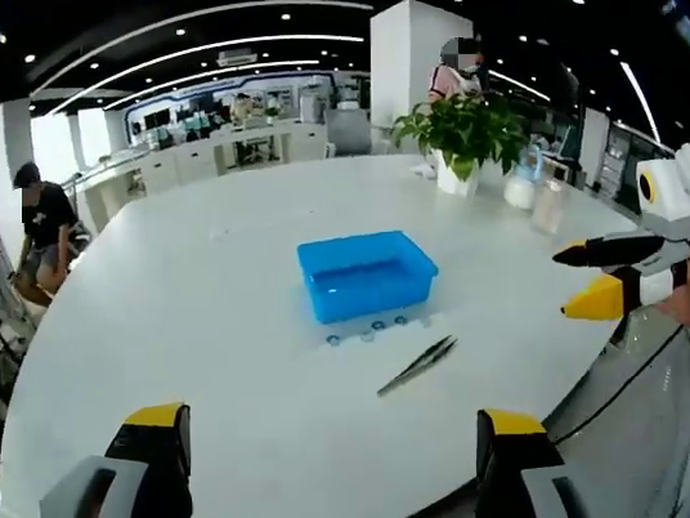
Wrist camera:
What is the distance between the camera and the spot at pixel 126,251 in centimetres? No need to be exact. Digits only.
55

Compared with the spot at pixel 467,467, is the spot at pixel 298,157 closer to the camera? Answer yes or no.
No

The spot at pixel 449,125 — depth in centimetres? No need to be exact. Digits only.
61

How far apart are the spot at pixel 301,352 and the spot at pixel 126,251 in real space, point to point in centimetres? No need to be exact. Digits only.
59

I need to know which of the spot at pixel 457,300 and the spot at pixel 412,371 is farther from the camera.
spot at pixel 457,300

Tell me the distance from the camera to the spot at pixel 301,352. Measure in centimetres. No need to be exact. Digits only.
31

